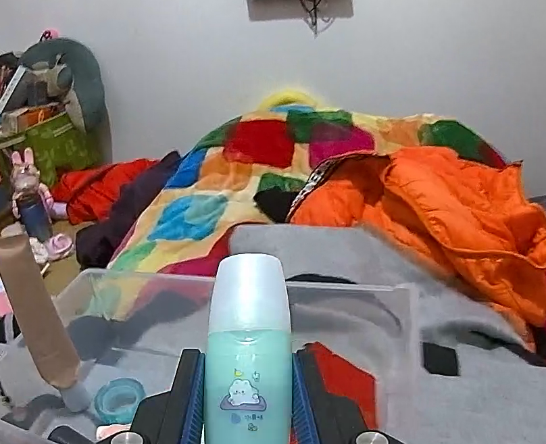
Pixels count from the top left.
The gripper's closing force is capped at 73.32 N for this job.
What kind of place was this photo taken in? It looks like a lived-in bedroom with a plain pale wall.
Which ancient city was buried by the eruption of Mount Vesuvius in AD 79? Pompeii was buried by the eruption of Mount Vesuvius in AD 79.
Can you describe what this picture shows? A gripper is at a bottle with a pale cap in front of a clear plastic bin, with colourful bedding, clothes and toys behind it.
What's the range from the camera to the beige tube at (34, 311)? Roughly 24 centimetres.
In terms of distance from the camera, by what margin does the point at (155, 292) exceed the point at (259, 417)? Roughly 20 centimetres.
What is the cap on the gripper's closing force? 73.32 N
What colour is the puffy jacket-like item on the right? Bright orange
